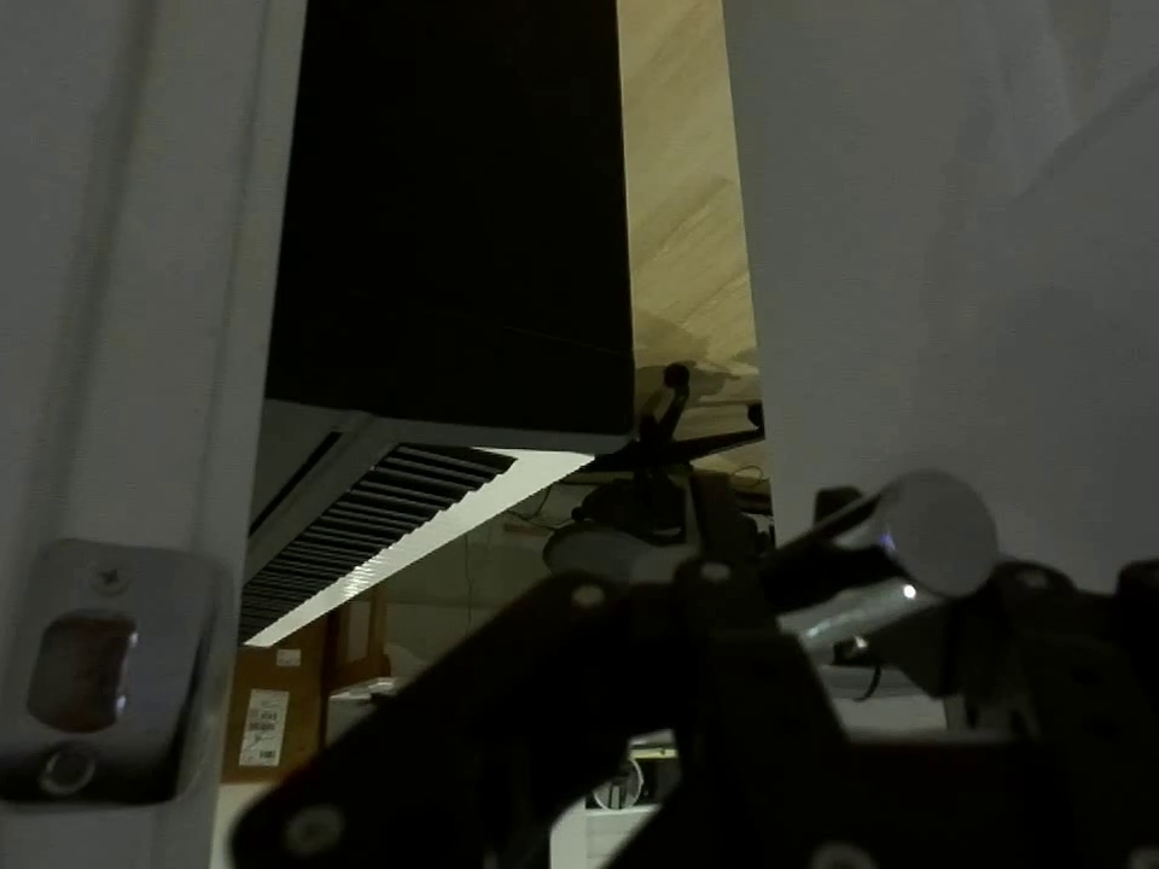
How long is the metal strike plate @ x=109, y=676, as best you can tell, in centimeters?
5.6 centimeters
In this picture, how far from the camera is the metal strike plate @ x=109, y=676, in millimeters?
199 millimeters
